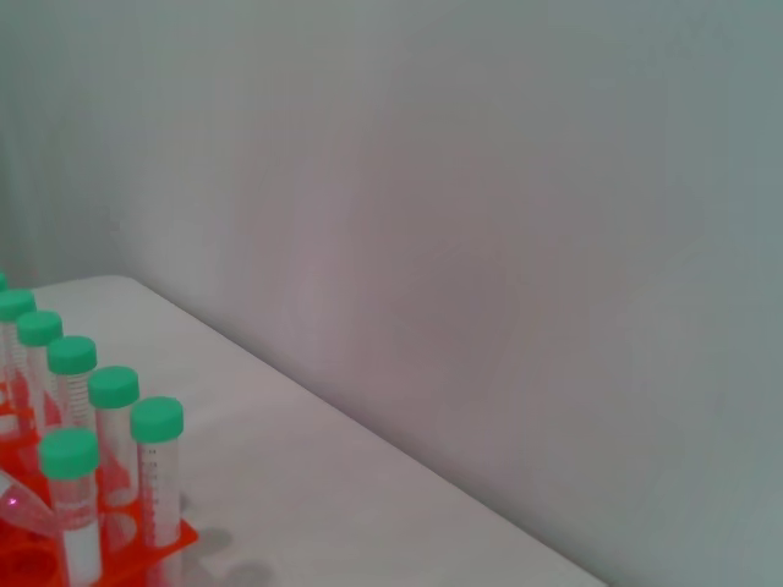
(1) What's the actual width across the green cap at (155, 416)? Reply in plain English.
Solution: Looks like 2.5 cm.
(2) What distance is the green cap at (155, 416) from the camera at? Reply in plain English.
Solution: 38.9 cm from the camera.
